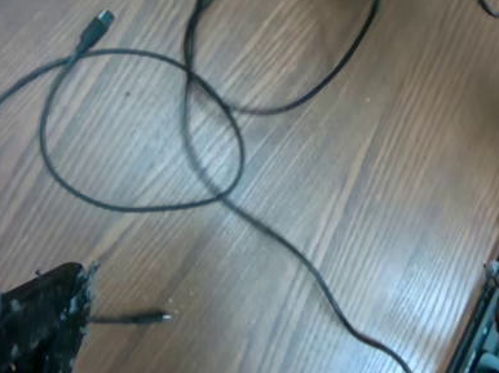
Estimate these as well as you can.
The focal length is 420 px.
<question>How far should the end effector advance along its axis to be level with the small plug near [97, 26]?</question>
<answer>341 mm.</answer>
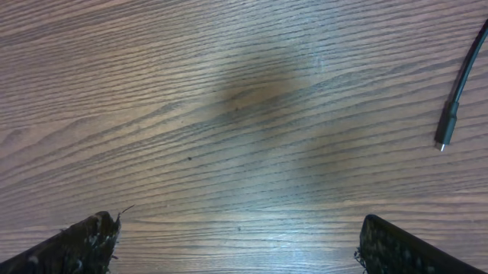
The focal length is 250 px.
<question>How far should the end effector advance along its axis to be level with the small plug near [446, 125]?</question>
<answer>117 mm.</answer>
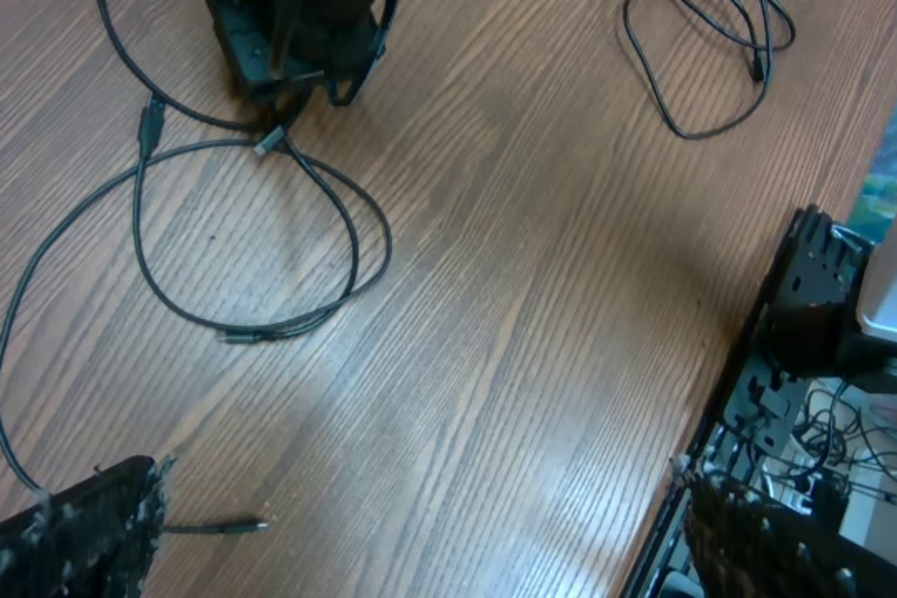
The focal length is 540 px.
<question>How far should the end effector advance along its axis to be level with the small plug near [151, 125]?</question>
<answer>350 mm.</answer>
